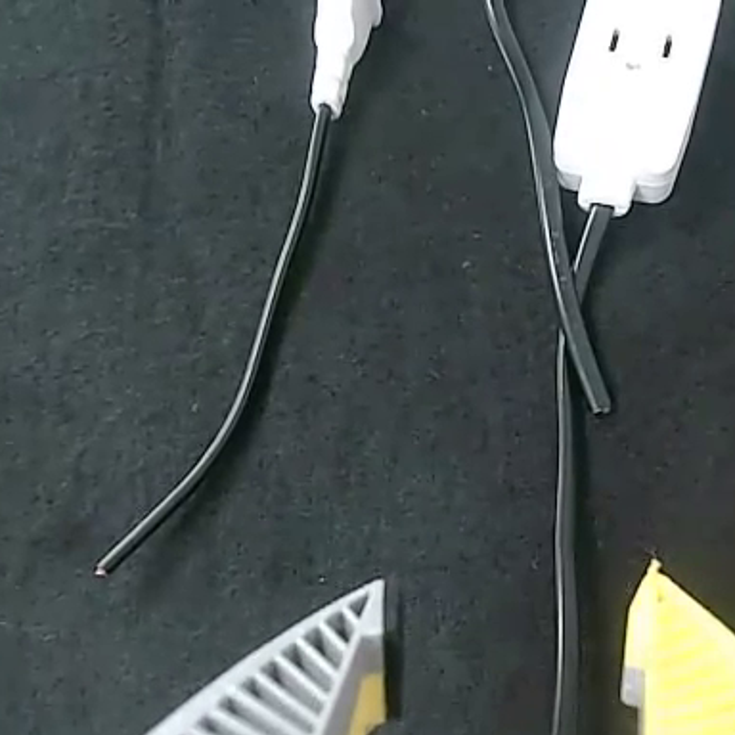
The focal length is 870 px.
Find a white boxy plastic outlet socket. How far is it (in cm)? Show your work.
Position in the image: (638, 62)
Edge pixels: (566, 84), (693, 113)
Size in pixels = √((693 − 566)² + (113 − 84)²) = 130 px
True size ≈ 2.9 cm
Distance = focal length × true size / size in pixels = 870 × 2.9 / 130 = 19.4 cm
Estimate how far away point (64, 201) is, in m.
0.231
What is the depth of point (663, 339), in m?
0.195
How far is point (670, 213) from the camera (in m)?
0.205
